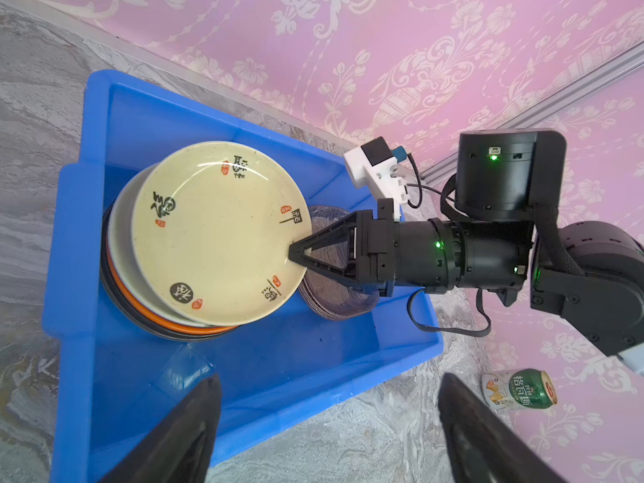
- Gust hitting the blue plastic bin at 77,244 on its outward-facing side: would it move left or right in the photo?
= right
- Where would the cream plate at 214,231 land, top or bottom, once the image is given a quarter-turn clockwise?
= top
